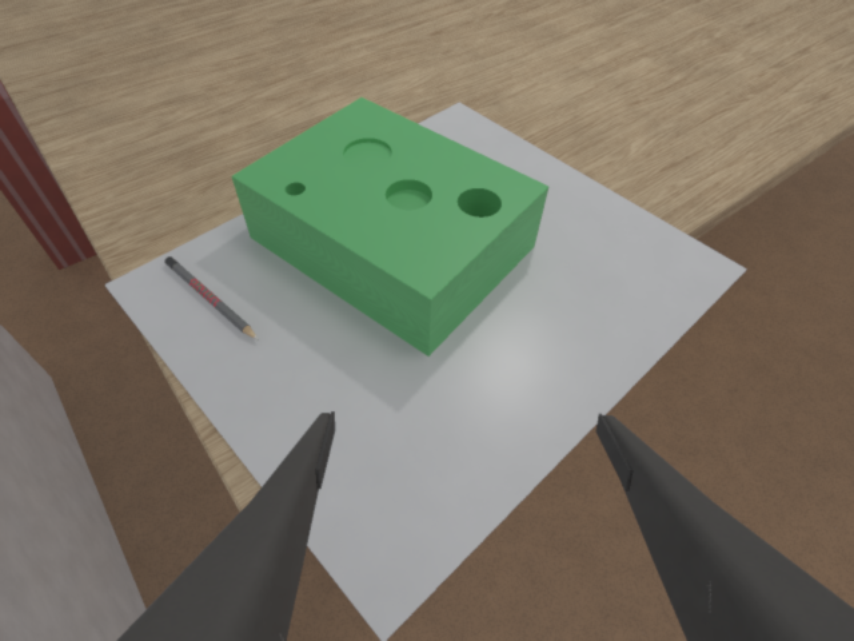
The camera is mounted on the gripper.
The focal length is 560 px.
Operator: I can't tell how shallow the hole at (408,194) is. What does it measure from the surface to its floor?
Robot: 0.011 metres
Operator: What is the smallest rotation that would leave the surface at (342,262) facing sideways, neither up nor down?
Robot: 0°
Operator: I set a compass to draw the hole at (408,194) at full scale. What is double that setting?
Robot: 0.039 metres
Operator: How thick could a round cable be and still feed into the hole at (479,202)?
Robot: 0.037 metres
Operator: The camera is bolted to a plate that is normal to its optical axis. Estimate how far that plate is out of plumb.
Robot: 52°
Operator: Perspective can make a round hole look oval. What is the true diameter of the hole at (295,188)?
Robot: 0.017 metres
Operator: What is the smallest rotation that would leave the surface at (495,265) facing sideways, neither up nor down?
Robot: 0°
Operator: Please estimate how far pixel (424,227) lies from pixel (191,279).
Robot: 0.211 metres
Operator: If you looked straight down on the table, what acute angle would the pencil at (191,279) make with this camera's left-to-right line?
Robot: 42°
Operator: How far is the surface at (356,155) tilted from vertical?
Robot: 89°
